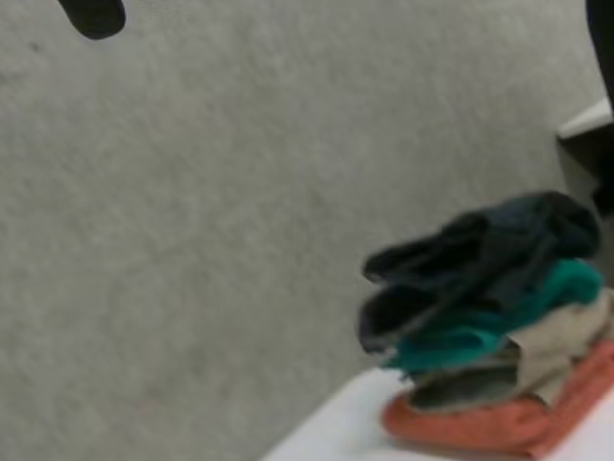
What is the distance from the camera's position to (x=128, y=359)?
0.76 m

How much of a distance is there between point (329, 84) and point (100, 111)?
1.421 ft

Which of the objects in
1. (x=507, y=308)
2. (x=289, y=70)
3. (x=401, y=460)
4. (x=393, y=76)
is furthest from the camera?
(x=393, y=76)

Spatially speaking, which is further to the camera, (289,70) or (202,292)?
(289,70)

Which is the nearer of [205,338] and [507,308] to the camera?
[507,308]

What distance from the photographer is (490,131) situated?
141.5 cm

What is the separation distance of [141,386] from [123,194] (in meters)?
0.23

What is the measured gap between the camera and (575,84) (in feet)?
5.95

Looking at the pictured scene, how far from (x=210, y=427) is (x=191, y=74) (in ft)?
1.58

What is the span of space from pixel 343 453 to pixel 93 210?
16.28 inches

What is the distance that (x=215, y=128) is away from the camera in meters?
0.90

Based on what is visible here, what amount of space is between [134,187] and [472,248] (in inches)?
17.27

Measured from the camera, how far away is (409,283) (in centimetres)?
60.5

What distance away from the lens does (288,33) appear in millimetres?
1041

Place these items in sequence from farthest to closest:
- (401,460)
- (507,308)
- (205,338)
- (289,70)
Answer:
(289,70)
(205,338)
(401,460)
(507,308)

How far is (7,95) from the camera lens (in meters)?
0.72

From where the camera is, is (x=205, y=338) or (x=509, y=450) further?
(x=205, y=338)

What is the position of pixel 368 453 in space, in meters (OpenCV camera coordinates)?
(0.070, 0.251, 0.717)

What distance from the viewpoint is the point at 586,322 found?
58.9cm

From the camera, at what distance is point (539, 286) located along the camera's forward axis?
57.8 centimetres

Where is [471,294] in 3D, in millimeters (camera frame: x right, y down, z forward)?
(154, 59, 579)

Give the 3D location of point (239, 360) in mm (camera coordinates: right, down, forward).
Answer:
(-89, 173, 853)

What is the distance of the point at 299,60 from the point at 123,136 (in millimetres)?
369
